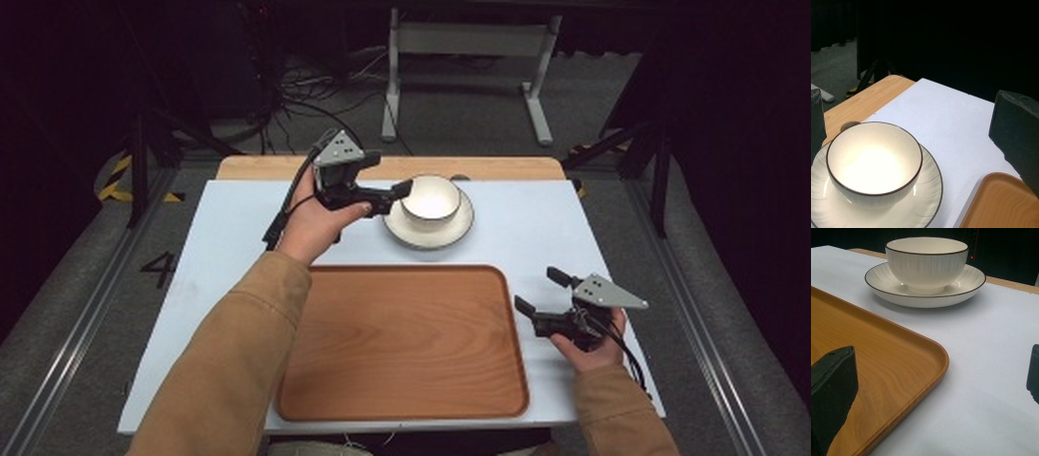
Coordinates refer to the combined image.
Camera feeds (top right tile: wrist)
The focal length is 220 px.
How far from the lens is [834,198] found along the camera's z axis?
26.2cm

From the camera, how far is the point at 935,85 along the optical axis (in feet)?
1.83

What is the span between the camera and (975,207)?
29.5cm

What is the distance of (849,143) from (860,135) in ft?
0.07

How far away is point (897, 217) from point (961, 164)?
14.1 cm

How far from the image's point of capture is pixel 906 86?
57.0cm

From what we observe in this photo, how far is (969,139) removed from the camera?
41.1 cm

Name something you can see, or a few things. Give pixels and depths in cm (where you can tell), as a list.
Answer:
- ribbed white saucer [921,202]: 27.7 cm
- bowl [875,161]

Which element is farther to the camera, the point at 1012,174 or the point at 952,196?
the point at 1012,174

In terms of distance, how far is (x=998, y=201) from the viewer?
311 millimetres

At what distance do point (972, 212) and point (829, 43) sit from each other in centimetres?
242.5

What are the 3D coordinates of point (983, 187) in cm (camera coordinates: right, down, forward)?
(8.1, 10.3, 31.8)

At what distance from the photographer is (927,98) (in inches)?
19.94

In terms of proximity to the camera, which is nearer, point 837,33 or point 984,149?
point 984,149

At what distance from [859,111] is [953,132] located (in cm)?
20.4

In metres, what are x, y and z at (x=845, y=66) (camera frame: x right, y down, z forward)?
(-0.802, -0.483, 2.074)

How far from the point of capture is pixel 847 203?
0.26 meters

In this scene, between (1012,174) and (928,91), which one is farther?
(928,91)
